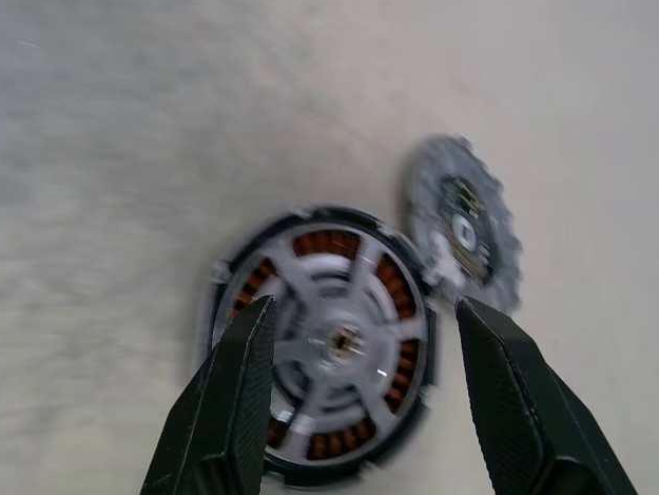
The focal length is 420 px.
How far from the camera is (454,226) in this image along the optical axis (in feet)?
0.607

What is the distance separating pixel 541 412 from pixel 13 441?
0.115 m

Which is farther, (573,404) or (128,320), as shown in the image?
(128,320)

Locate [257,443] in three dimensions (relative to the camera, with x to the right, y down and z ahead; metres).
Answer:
(-0.013, 0.037, 0.078)

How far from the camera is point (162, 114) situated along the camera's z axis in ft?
0.442

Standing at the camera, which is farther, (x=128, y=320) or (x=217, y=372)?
(x=128, y=320)

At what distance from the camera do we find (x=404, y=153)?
19.6 cm

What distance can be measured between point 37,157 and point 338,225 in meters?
0.087

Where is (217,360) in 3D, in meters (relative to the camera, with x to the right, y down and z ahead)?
(-0.021, 0.021, 0.077)

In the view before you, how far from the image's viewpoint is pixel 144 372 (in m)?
0.116

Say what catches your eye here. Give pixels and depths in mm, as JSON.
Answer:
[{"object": "spoked rotor", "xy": [337, 339], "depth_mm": 130}, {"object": "lid", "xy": [464, 223], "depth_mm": 190}, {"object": "motor housing", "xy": [227, 303], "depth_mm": 120}]

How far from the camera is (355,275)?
137mm

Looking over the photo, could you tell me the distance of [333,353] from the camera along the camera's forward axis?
12.8 cm

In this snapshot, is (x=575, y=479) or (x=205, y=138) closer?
(x=575, y=479)

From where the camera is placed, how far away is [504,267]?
205 mm

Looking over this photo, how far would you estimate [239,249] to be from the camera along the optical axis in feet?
0.411

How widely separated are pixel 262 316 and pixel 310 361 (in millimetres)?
39

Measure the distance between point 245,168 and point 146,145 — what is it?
3.3 centimetres
